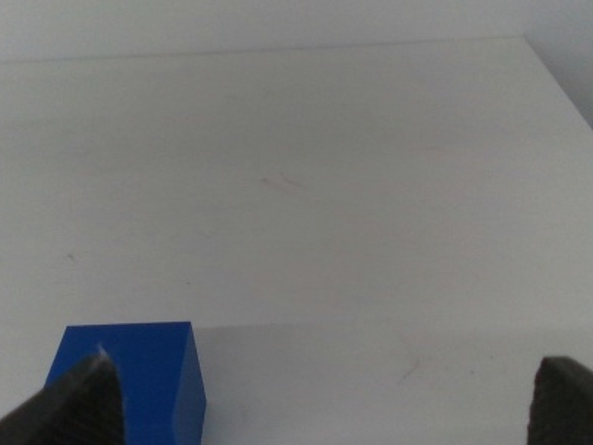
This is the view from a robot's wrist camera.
- closer one? the point at column 452, row 39 / the blue cube seen at column 149, row 402
- The blue cube seen at column 149, row 402.
- How far off is the point at column 566, row 105 from whoever took this picture?
- 519 millimetres.
- What distance separates the point at column 527, row 299 from the camera?
- 358 millimetres.
- does the point at column 298, row 134 sit closer to the lens than the point at column 322, row 6 does
Yes or no?
- Yes.
- Please tell me the depth of the point at column 532, row 136 as seen from the camera.
- 485 millimetres.
- Say the depth of the point at column 478, row 202.
- 427 millimetres.
